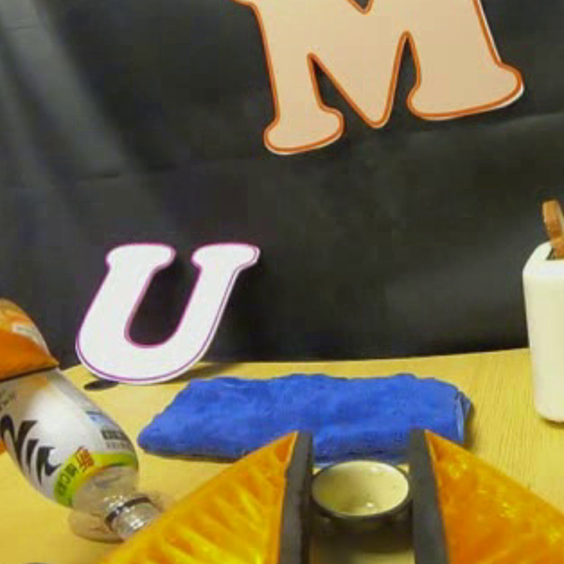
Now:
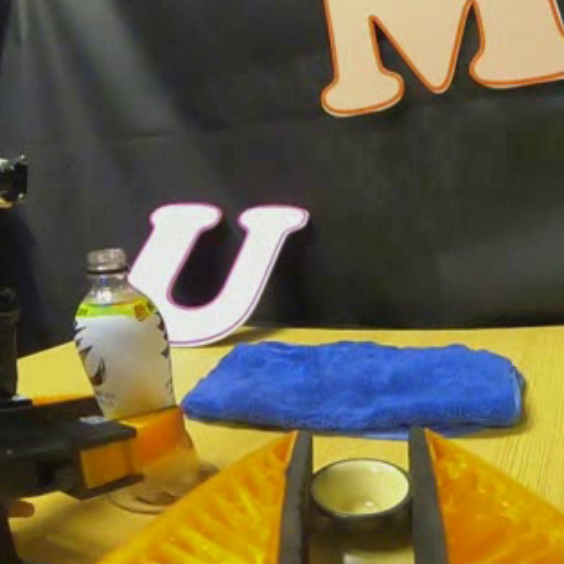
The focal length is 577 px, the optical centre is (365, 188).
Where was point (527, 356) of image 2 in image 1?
[474, 381]
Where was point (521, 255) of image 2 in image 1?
[464, 284]
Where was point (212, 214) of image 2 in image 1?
[166, 254]
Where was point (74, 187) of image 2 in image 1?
[31, 229]
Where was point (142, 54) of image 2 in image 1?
[91, 95]
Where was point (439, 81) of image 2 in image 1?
[377, 116]
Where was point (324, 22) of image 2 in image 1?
[264, 61]
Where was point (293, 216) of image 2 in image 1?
[244, 253]
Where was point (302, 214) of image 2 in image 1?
[252, 251]
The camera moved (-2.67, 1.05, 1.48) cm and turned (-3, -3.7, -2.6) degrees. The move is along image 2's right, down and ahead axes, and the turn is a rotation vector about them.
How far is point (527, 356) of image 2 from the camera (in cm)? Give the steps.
Match in image 1: (474, 381)
Lens distortion: too large to triangulate
Depth by eye ≈ 63.6 cm
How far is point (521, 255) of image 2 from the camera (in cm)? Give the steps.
Match in image 1: (464, 284)
Lens distortion: too large to triangulate
Depth by eye ≈ 77.1 cm
